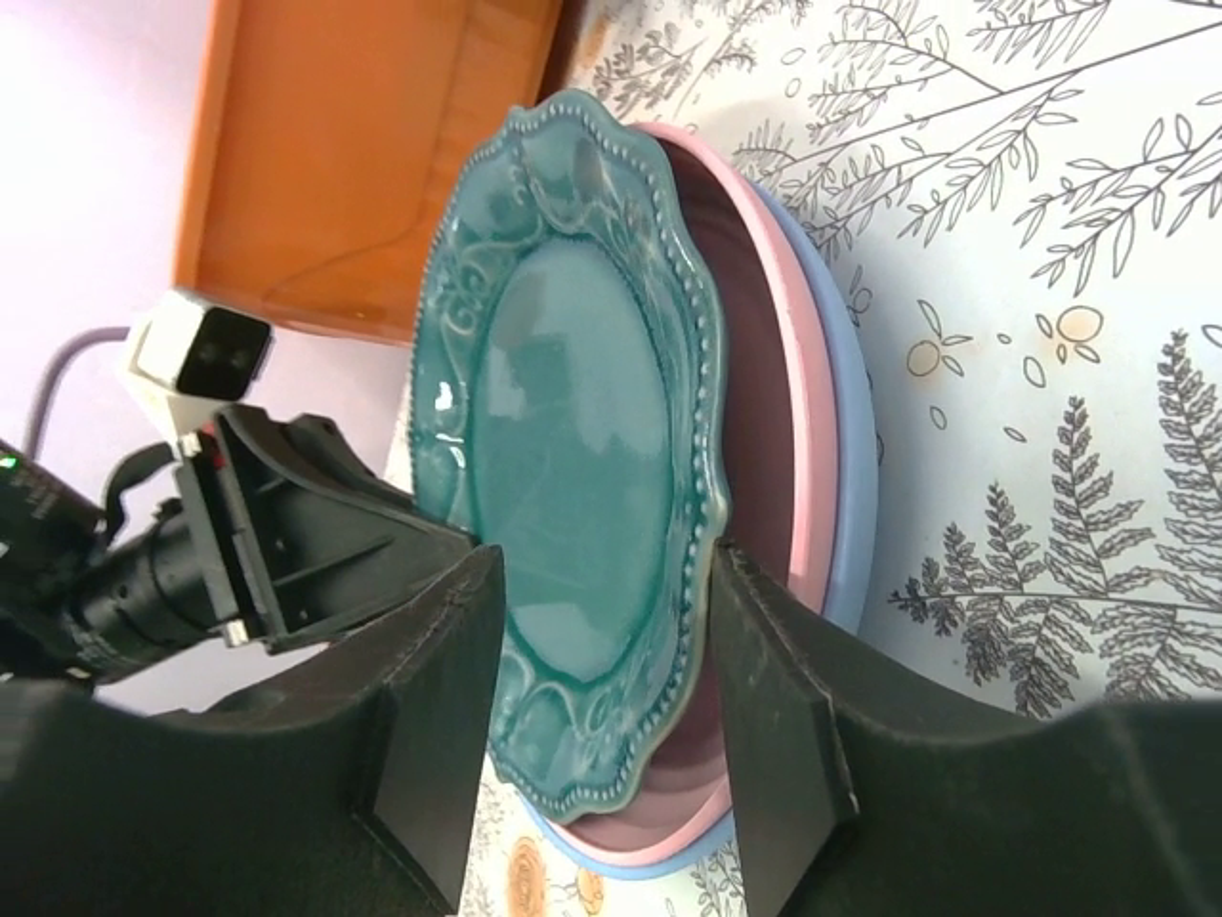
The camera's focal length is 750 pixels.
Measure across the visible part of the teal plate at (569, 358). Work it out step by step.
Real span: about 18.6 cm
Opposite edges: (559, 94), (577, 816)
Span in pixels = sqrt((577 - 559)^2 + (816 - 94)^2) = 722 px
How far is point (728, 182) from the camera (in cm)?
15.9
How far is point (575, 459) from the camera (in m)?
0.243
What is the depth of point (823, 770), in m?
0.068
